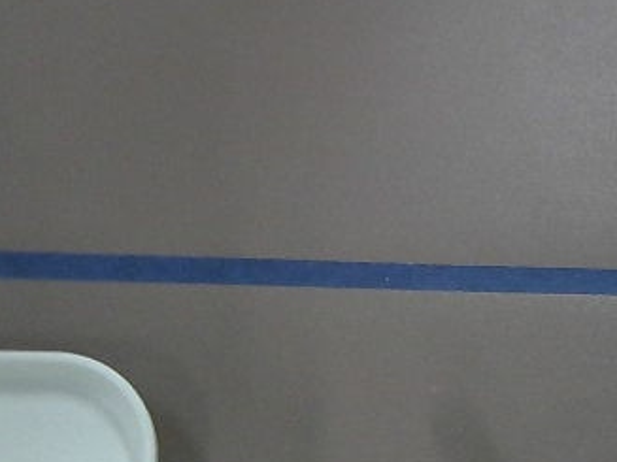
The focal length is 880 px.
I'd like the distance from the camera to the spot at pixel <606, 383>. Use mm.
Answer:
From the lens, the spot at pixel <606, 383> is about 296 millimeters away.
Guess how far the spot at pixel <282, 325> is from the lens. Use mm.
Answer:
The range from the camera to the spot at pixel <282, 325> is 304 millimeters.
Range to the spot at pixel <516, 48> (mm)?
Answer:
The camera sees the spot at pixel <516, 48> at a depth of 342 millimeters.
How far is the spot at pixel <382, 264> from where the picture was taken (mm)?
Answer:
Relative to the camera, the spot at pixel <382, 264> sits at a depth of 311 millimeters.
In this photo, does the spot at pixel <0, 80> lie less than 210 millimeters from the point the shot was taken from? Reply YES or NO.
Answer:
NO.
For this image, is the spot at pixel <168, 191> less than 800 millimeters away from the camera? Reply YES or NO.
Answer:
YES.
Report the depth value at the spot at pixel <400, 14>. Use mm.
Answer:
The spot at pixel <400, 14> lies at roughly 347 millimeters from the camera.
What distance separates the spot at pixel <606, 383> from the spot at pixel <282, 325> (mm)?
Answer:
The 3D distance between the spot at pixel <606, 383> and the spot at pixel <282, 325> comes to 114 millimeters.
